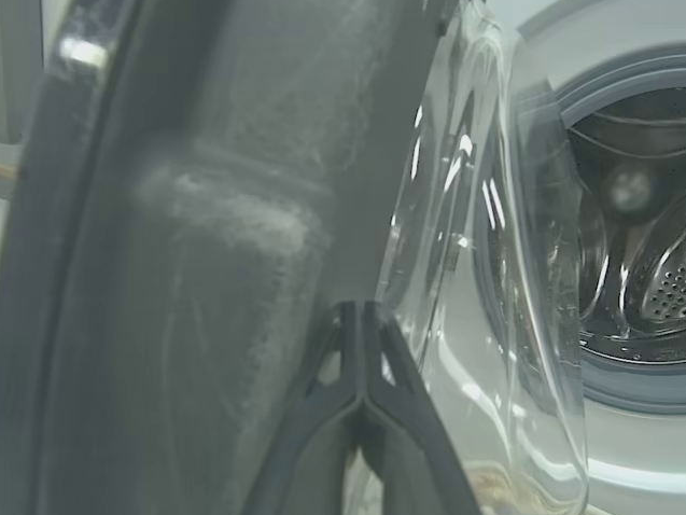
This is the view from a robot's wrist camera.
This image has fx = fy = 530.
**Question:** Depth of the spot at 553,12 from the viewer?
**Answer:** 428 mm

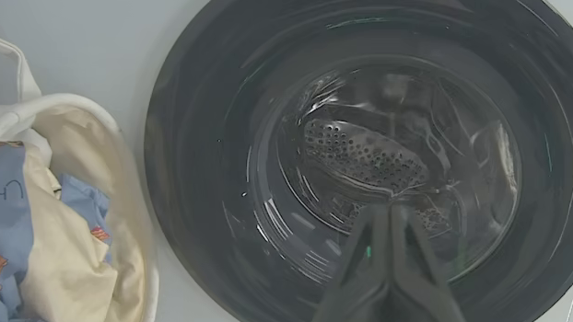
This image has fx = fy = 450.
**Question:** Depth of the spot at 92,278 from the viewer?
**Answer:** 460 mm

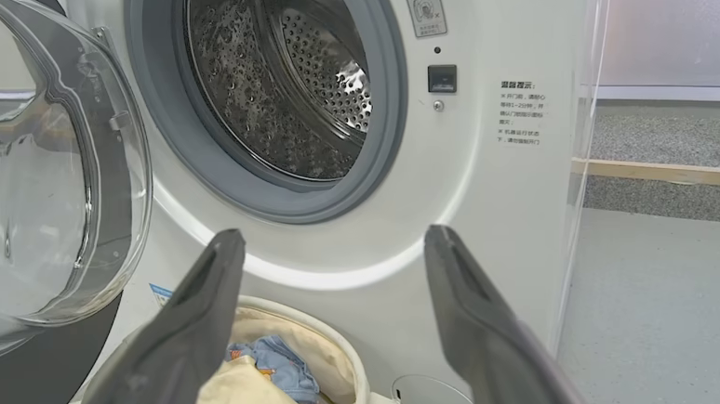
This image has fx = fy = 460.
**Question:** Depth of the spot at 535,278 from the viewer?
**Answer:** 384 mm

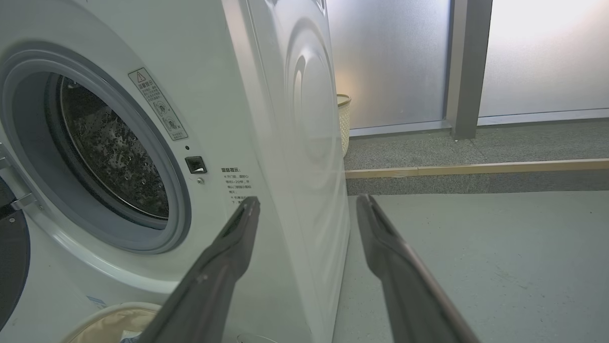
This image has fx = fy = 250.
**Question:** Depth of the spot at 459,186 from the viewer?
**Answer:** 890 mm

